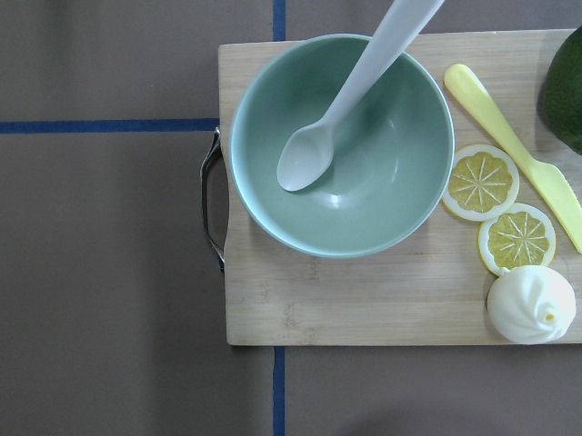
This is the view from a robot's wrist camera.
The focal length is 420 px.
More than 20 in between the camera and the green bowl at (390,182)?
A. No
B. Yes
A

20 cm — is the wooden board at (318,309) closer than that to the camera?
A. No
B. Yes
A

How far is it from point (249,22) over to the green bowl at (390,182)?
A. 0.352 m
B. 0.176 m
B

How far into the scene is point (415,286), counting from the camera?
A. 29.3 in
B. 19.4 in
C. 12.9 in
C

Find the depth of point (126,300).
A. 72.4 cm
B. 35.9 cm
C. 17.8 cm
B

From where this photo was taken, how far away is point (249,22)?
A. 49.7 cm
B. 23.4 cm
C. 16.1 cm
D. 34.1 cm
D

